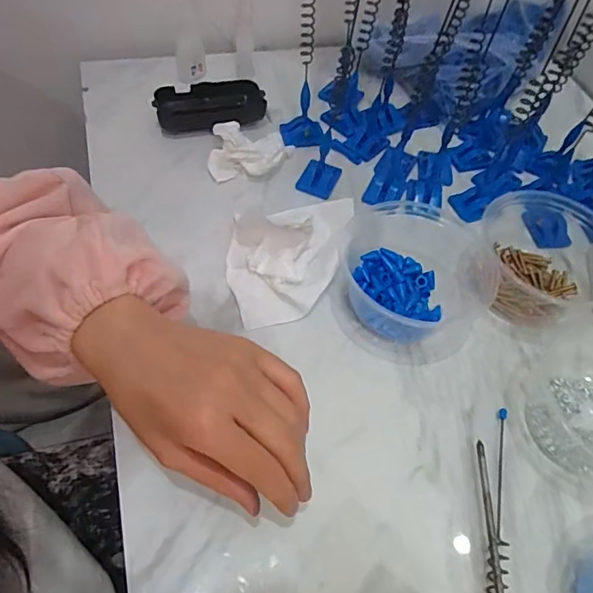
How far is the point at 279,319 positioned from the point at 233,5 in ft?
1.12

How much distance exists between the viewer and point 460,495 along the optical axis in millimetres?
313

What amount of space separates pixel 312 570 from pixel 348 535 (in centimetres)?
3.1

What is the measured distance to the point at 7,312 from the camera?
259 millimetres

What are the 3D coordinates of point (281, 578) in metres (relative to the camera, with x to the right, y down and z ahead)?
(-0.009, 0.167, 0.273)

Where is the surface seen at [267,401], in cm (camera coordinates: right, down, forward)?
(-1.5, 5.6, 25.0)

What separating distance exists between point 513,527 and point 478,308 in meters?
0.17

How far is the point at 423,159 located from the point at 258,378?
327mm

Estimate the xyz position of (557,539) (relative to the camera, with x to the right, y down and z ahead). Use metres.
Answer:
(0.168, 0.158, 0.302)

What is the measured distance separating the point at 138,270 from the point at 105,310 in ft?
0.10

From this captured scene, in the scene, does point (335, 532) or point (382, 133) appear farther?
point (382, 133)

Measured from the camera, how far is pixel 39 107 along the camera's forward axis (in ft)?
2.02

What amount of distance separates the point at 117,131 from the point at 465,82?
36.1cm

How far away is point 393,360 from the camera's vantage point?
0.36 m

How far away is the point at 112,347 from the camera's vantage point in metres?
0.26

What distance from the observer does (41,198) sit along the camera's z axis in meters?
0.30

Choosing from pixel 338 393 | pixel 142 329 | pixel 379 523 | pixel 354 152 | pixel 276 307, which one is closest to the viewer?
pixel 142 329

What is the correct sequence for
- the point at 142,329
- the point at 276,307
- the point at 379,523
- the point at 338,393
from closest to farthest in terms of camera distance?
the point at 142,329 < the point at 379,523 < the point at 338,393 < the point at 276,307

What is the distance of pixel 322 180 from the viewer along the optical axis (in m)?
0.46

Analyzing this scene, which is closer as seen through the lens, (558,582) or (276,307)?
(558,582)

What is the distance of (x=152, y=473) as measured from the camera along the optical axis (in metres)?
0.30

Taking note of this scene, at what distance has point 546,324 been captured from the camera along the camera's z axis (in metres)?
0.39

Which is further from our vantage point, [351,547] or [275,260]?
[275,260]
